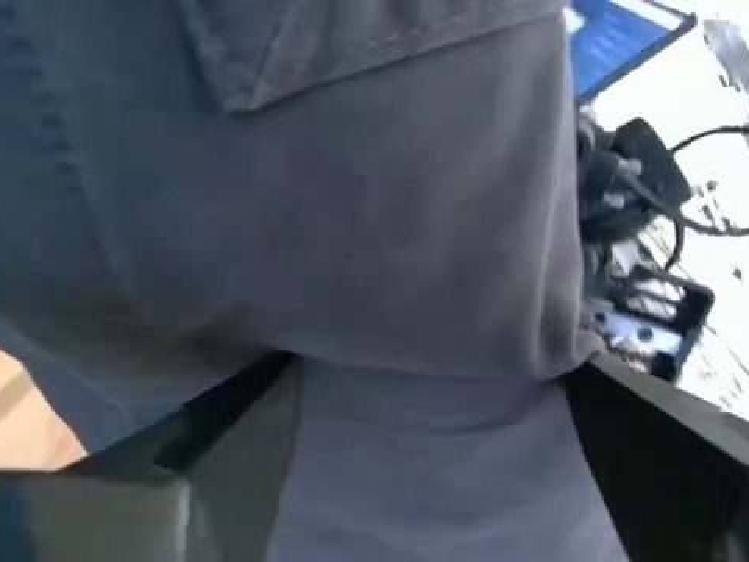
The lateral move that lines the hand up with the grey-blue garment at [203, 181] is 4.1 centimetres to the left.
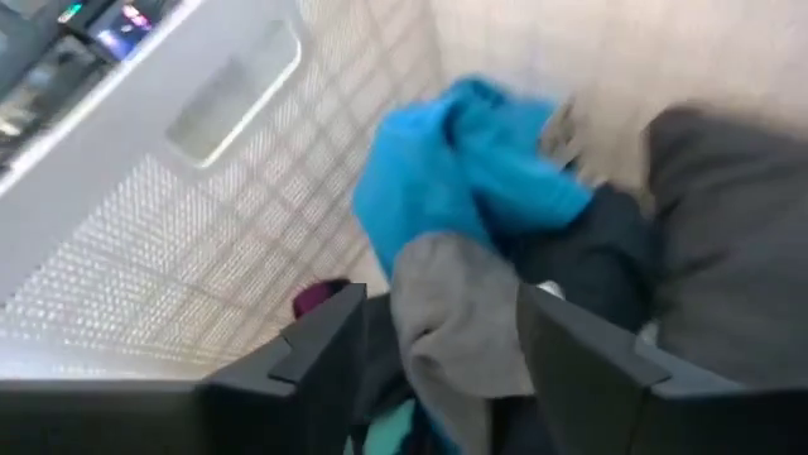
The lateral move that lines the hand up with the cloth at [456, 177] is 1.2 centimetres to the right.
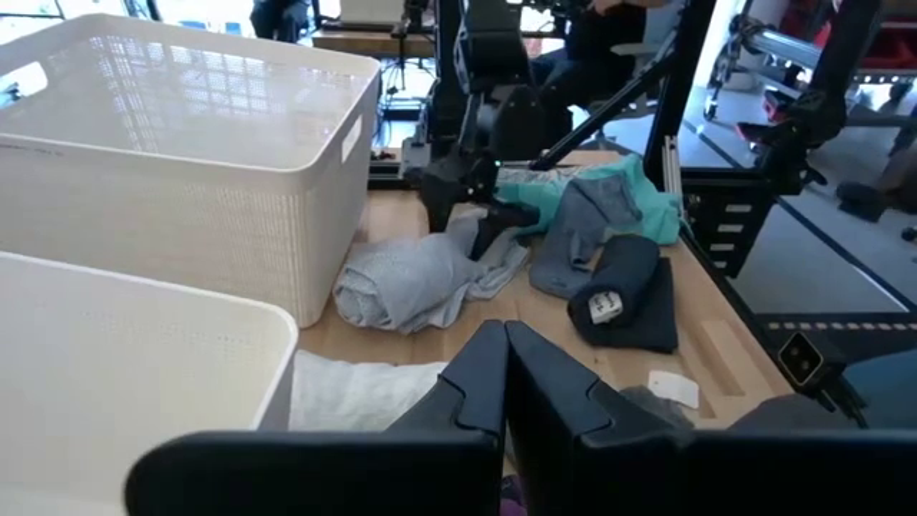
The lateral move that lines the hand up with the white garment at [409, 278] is 6.6 centimetres to the left.
